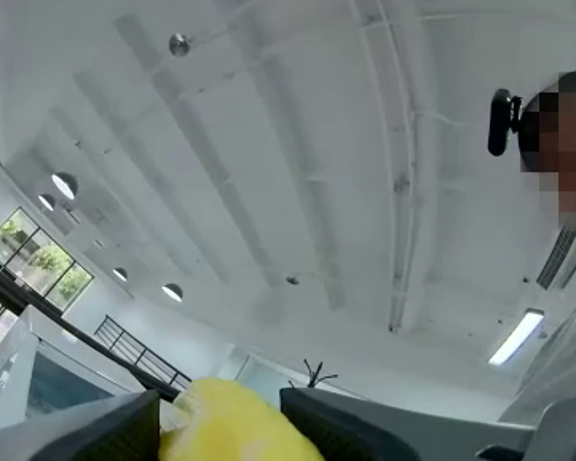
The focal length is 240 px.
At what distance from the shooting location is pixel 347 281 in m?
4.066

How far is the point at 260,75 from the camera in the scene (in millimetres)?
2289

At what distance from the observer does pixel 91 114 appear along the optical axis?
306.9cm

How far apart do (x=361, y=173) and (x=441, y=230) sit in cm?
103.2

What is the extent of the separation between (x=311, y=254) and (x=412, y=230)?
1.671 meters

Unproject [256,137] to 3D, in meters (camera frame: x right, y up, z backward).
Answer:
(-0.349, 1.130, -2.912)

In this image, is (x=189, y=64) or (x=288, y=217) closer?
(x=189, y=64)

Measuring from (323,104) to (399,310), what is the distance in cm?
307.6

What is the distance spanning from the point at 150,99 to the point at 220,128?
1.159 meters

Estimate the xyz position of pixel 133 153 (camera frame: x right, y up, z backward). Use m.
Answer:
(-2.545, 1.435, -3.565)

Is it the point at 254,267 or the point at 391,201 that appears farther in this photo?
the point at 254,267

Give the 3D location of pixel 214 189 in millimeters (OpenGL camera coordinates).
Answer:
(-1130, 685, -3724)

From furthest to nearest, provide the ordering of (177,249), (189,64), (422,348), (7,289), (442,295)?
(177,249)
(422,348)
(442,295)
(189,64)
(7,289)

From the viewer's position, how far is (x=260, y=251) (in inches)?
177.75

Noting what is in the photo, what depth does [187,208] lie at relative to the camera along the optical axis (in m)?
4.340

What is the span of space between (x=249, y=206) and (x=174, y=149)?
1.492m

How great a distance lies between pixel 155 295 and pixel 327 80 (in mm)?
6304

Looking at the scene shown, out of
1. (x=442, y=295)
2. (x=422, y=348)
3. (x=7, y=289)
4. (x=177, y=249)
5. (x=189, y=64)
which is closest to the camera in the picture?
(x=7, y=289)

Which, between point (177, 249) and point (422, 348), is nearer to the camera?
point (422, 348)

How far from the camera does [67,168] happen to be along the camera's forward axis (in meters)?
3.873

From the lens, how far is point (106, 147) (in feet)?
11.570

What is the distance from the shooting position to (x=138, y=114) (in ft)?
10.259

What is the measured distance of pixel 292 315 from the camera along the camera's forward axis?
195.65 inches
